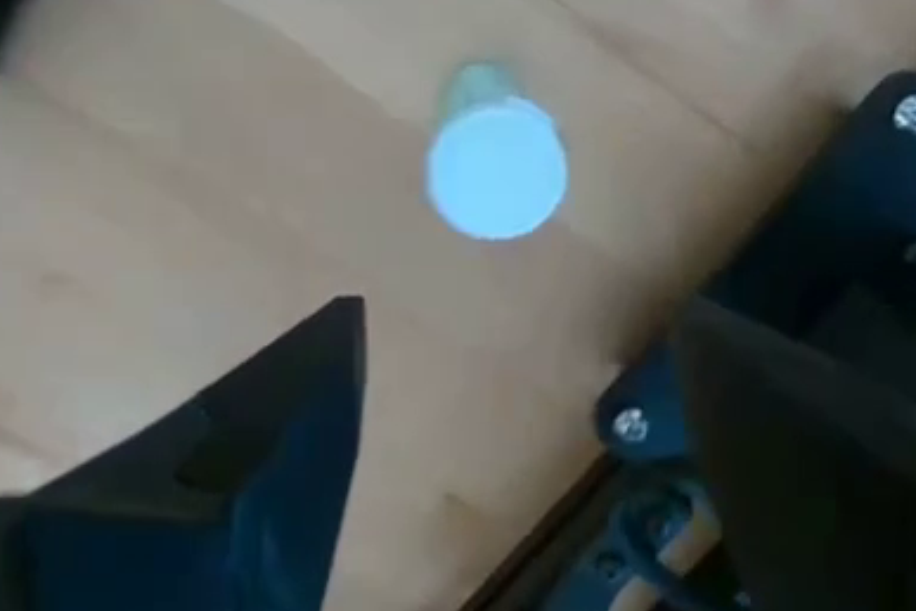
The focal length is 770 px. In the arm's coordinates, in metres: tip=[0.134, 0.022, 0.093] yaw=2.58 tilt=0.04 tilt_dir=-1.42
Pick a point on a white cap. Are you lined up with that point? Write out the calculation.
White cap: pixel (495, 159)
Spot straight below the gripper: (518, 227)
Error right in the picture ~ -0.004 m
Error up in the picture ~ 0.013 m
Picture right, in the arm's axes = (cos(yaw), sin(yaw)) = (cos(2.58), sin(2.58)) = (-0.846, 0.533)
Picture up, in the arm's axes = (-sin(yaw), cos(yaw)) = (-0.533, -0.846)
Move = error right * picture right + error up * picture up = -0.004 * (-0.846, 0.533) + 0.013 * (-0.533, -0.846) = (-0.004, -0.013) m
Goal = tip + move = (0.134, 0.022) + (-0.004, -0.013) = (0.130, 0.009) m
Distance to move = sqrt((-0.004)**2 + (-0.013)**2) = 0.014 m
Lined up (within 0.02 m)? 0.014 < 0.02, so yes
